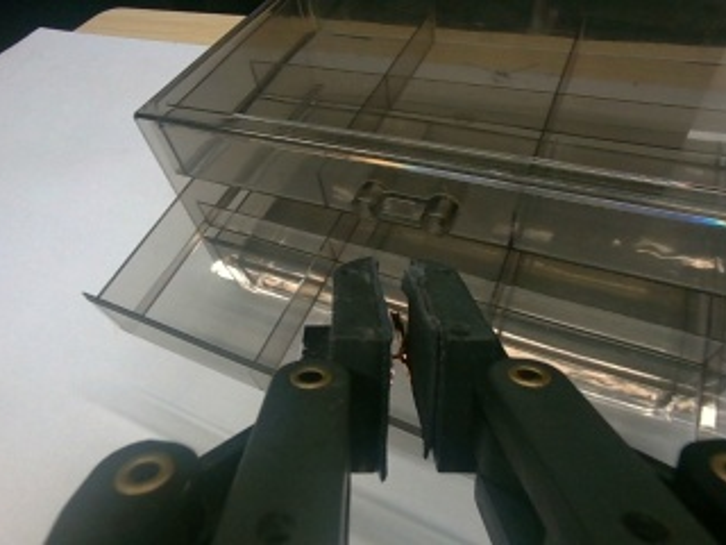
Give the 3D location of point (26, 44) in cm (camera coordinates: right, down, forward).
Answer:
(-36.6, -24.8, 52.1)

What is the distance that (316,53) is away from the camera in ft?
0.907

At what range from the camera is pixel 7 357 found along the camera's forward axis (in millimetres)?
259

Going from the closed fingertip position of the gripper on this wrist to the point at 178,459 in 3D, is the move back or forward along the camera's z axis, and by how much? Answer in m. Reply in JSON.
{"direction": "back", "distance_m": 0.059}

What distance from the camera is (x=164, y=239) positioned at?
0.220 meters

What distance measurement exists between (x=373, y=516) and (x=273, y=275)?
0.415ft

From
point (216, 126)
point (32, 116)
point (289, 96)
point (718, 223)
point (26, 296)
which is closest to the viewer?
point (718, 223)

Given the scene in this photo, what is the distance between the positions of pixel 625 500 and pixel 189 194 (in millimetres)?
216

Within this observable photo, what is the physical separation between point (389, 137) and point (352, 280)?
9.8cm

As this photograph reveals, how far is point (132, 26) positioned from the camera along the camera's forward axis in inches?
21.03

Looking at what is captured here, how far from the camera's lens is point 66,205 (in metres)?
0.335

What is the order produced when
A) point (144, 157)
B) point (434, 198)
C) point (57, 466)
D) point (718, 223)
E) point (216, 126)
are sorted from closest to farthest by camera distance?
point (718, 223), point (434, 198), point (216, 126), point (57, 466), point (144, 157)

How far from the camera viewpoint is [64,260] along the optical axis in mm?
301

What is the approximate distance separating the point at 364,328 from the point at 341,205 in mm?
126

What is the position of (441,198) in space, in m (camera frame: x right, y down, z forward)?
(0.026, -0.024, 0.163)

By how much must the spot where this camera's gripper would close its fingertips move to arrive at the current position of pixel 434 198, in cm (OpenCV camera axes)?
(1.8, -3.1, 5.2)

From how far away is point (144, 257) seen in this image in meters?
0.210

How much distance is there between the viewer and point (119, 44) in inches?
19.15

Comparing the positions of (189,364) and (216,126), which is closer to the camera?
(216,126)

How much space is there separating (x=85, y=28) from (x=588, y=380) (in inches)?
25.11

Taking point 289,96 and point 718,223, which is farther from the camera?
point 289,96

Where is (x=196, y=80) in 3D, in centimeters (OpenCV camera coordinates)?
(-7.2, -8.3, 21.0)

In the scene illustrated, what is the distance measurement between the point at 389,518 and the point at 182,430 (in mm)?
100

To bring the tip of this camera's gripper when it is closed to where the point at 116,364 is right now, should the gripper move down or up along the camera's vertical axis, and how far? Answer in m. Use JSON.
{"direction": "down", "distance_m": 0.041}

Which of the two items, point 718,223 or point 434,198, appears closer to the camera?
point 718,223

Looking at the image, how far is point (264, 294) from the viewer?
0.864 feet

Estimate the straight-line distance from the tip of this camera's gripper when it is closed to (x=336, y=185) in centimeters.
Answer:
8.0
